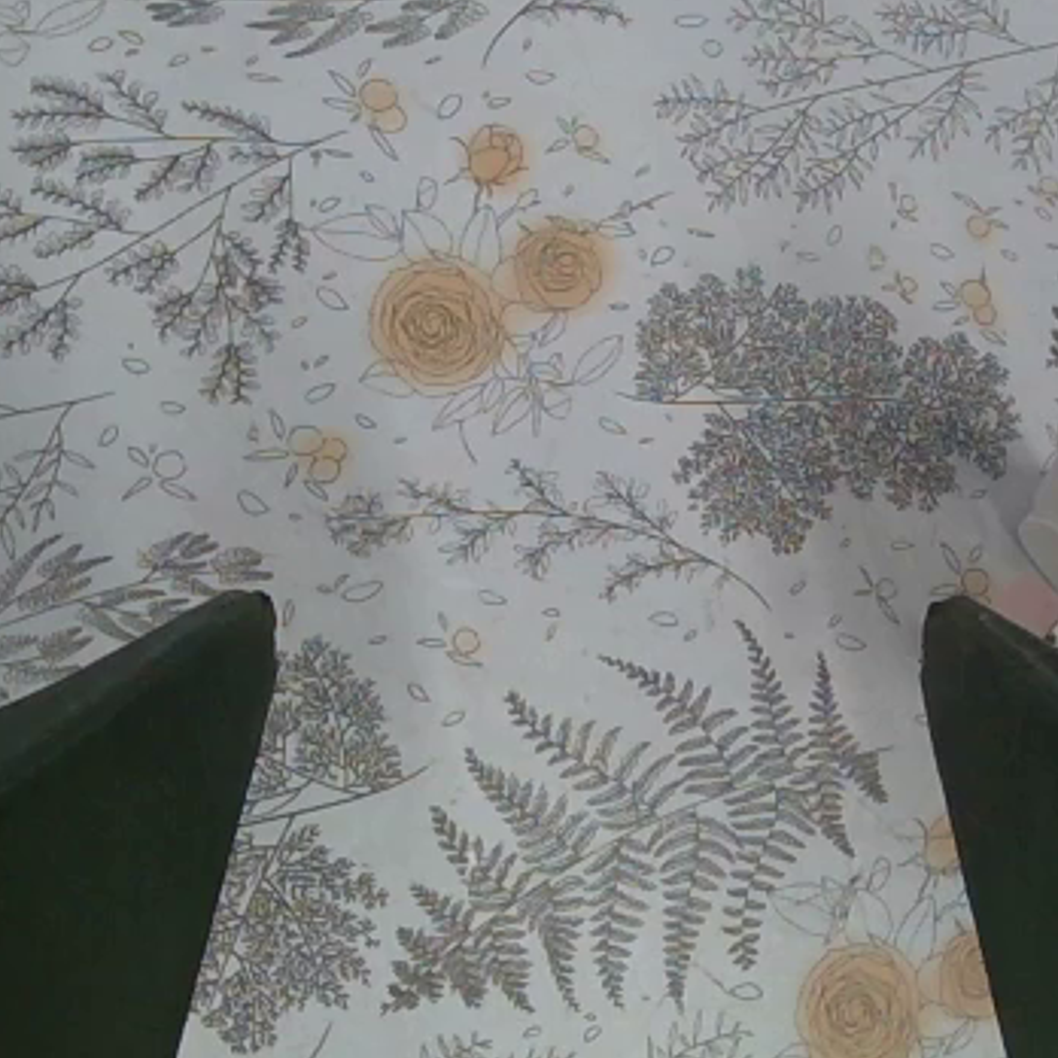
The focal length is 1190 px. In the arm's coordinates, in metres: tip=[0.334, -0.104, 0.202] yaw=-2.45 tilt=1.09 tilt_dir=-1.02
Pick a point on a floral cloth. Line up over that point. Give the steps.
Floral cloth: at (548, 199)
Going straight down, the gripper lands at: (426, 660)
Offset right in the image ≈ 0.032 m
Offset up in the image ≈ 0.139 m
Image right, in the arm's axes = (cos(yaw), sin(yaw)) = (cos(-2.45), sin(-2.45)) = (-0.770, -0.638)
Image up, in the arm's axes = (-sin(yaw), cos(yaw)) = (0.638, -0.770)
Move = offset right × image right + offset up × image up = 0.032 × (-0.770, -0.638) + 0.139 × (0.638, -0.770) = (0.064, -0.127) m
Target = tip + move = (0.334, -0.104) + (0.064, -0.127) = (0.398, -0.231) m
Length of the move = √(0.064² + (-0.127)²) = 0.142 m
Lined up to begin with (within 0.02 m)? 0.142 ≥ 0.02, so no
